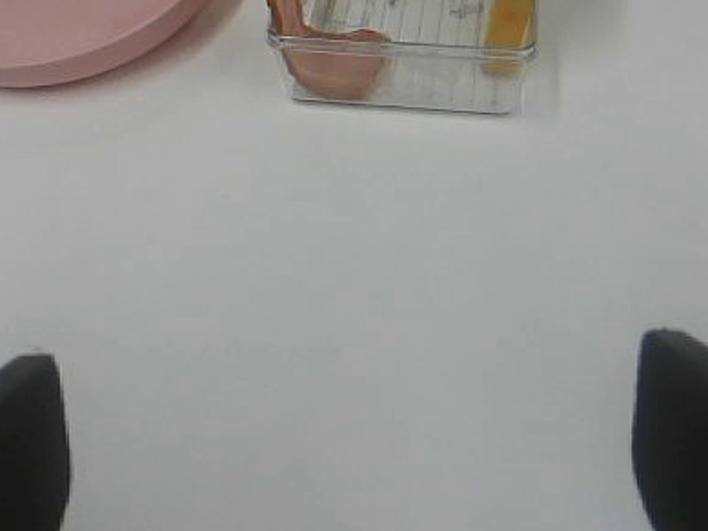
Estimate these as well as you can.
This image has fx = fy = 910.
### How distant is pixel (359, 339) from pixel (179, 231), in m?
Roughly 0.105 meters

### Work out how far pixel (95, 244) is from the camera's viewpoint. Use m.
Roughly 0.435 meters

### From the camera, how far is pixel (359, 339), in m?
Roughly 0.401 meters

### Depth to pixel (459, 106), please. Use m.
Roughly 0.467 meters

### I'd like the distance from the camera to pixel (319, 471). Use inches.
Roughly 14.6 inches

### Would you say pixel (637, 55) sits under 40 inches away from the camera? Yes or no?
Yes

